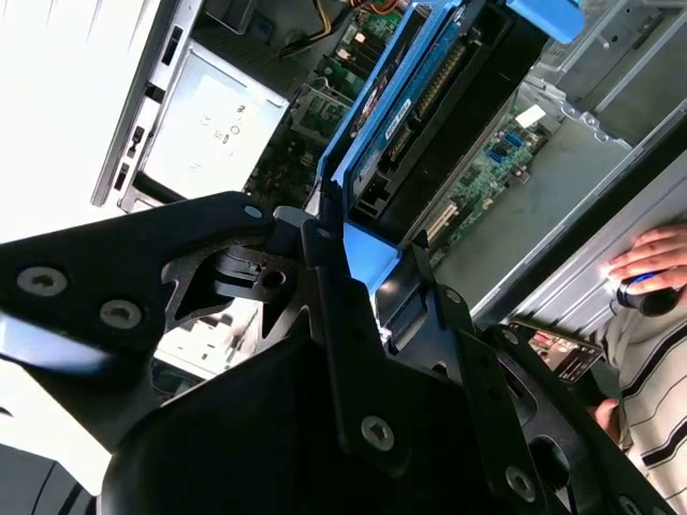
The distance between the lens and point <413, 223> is 143 mm.
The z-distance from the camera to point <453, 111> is 126 mm.
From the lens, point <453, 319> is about 114 mm away.
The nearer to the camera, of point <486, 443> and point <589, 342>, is point <486, 443>.
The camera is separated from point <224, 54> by 305 mm.
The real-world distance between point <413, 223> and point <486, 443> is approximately 81 mm.
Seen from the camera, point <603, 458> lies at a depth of 89 mm.
